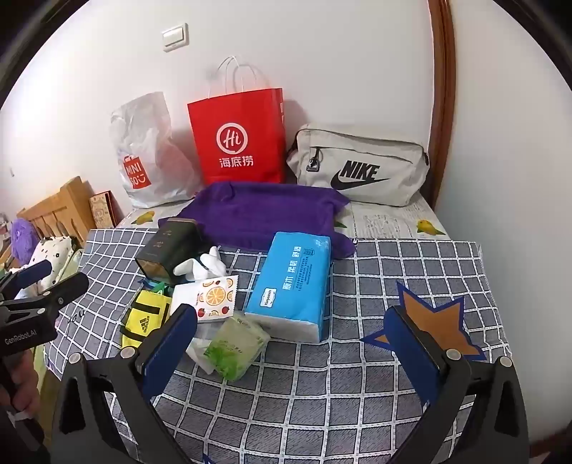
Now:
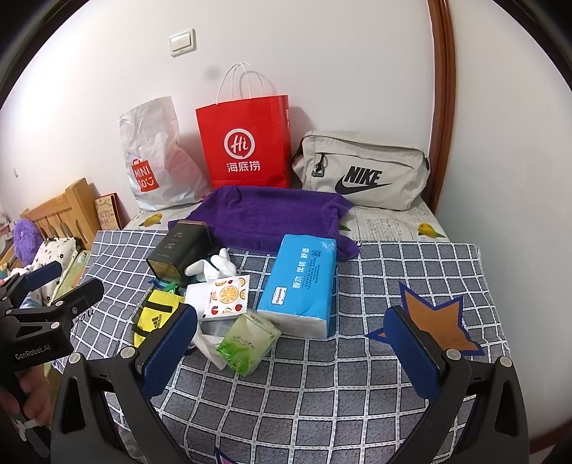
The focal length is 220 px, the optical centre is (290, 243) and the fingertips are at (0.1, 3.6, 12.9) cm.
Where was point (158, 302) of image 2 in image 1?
[145, 303]
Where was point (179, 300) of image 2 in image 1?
[166, 301]
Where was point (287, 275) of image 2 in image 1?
[277, 275]
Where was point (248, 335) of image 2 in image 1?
[236, 339]
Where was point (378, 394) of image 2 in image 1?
[373, 402]
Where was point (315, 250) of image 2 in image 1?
[307, 248]
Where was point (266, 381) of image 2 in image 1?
[255, 387]
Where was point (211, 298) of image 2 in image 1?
[198, 300]
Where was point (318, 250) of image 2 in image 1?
[311, 249]
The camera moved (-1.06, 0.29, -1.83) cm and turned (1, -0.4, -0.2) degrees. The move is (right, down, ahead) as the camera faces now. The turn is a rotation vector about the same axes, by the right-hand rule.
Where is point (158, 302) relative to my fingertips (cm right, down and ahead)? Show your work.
Same point in image 1: (145, 303)
Lens distortion: too large to triangulate
Depth by eye ≈ 28.7 cm
Right of the camera ≈ -20.4 cm
Down from the camera ≈ 9.1 cm
From the fingertips = (right, down, depth) - fingertips = (-20.4, 9.1, 28.7) - (0.1, 3.6, 12.9) = (-20.5, 5.5, 15.8) cm
Between the fingers? no
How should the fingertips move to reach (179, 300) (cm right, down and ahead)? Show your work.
Same point in image 1: (166, 301)
Lens distortion: too large to triangulate
Depth by eye ≈ 29.1 cm
Right of the camera ≈ -16.6 cm
Down from the camera ≈ 8.6 cm
From the fingertips = (right, down, depth) - fingertips = (-16.6, 8.6, 29.1) - (0.1, 3.6, 12.9) = (-16.7, 5.0, 16.2) cm
Between the fingers? no
